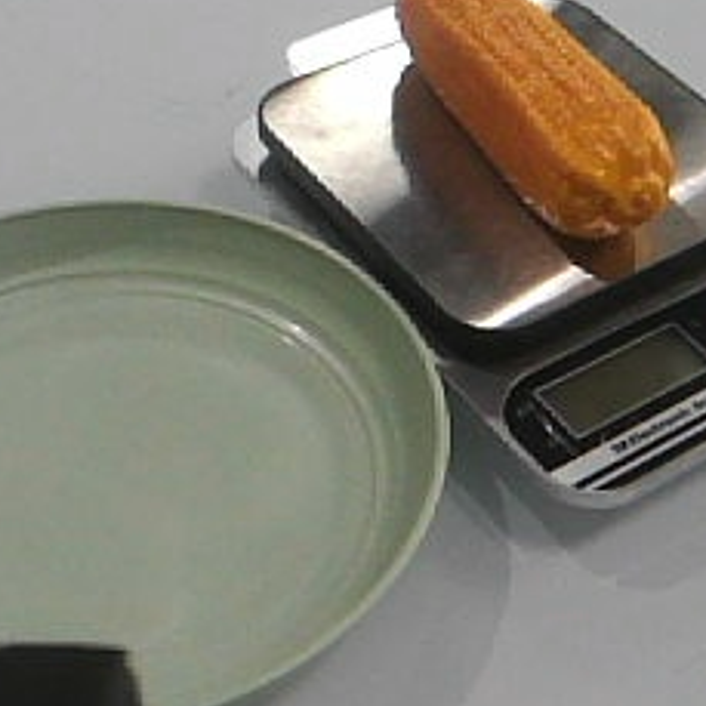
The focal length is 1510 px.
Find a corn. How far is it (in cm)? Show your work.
Position in the image: (562, 131)
Opposite edges: (479, 147), (582, 45)
Apparent size = sqrt((582 - 479)^2 + (147 - 45)^2) = 145 px
Actual size: about 4.4 cm
Distance from the camera = focal length * actual size / apparent size = 1510 * 4.4 / 145 = 45.8 cm
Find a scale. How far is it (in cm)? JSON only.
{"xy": [618, 362], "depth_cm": 44.3}
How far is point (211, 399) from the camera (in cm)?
44.9
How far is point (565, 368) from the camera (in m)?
0.439
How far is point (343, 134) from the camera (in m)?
0.488
